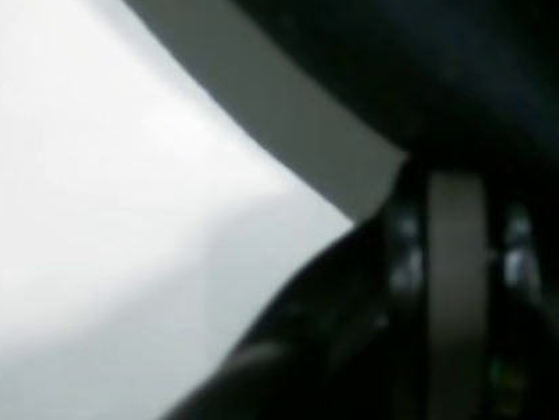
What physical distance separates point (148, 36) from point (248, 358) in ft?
0.182

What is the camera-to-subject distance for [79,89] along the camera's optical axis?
0.114 metres

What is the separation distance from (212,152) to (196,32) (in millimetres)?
18

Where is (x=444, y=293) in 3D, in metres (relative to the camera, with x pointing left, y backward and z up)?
(-0.021, -0.091, -0.011)

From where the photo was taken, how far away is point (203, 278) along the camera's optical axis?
4.51 inches

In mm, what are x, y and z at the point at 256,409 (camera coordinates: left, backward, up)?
(2, -73, -19)

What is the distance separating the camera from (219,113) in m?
0.115

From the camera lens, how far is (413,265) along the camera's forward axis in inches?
3.61

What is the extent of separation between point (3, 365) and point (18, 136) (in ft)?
0.106

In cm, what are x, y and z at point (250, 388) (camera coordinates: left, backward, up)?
(0.3, -7.6, -1.8)

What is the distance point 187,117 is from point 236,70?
10 mm

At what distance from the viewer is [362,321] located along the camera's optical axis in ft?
0.289

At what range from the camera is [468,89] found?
0.321ft

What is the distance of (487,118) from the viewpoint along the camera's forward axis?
98 millimetres

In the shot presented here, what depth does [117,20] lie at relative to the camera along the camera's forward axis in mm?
115

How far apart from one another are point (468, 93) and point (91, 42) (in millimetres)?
55

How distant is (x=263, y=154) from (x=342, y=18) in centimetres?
2.4

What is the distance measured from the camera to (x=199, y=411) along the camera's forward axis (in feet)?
0.243
